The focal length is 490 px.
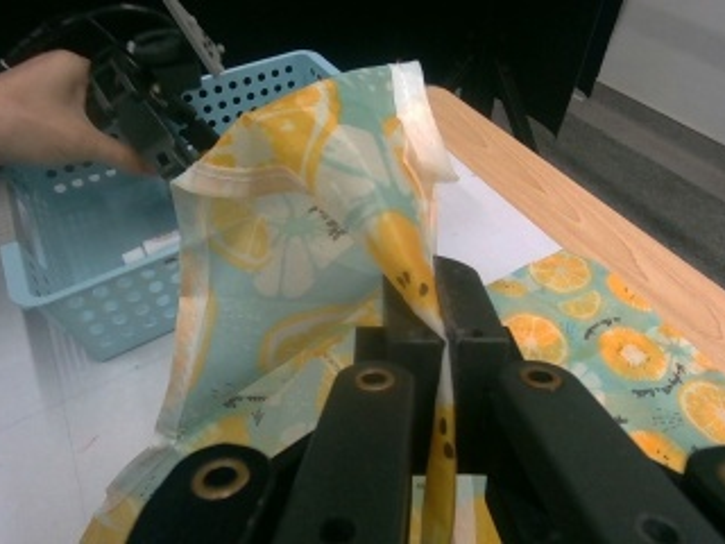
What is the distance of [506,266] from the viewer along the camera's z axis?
407mm

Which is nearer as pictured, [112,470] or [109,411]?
[112,470]

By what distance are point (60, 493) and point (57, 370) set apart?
90mm

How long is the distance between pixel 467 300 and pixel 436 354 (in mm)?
16

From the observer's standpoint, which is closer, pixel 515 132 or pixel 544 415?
pixel 544 415

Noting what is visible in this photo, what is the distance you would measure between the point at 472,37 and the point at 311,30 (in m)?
0.560

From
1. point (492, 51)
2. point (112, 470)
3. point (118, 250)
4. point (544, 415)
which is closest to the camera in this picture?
point (544, 415)

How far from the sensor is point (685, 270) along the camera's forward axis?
16.41 inches

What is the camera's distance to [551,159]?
1.517m

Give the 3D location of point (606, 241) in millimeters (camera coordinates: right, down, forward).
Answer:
(224, -28, 443)

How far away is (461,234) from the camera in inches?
17.06

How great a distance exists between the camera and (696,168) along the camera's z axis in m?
1.457

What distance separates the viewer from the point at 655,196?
138.5 cm

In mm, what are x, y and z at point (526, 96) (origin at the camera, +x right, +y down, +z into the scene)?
(465, -496, 1368)

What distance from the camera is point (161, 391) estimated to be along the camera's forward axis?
343mm

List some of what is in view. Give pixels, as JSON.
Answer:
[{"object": "cloth bag", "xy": [288, 227]}]

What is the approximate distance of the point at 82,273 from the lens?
412mm

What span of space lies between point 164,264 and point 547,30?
4.019 ft
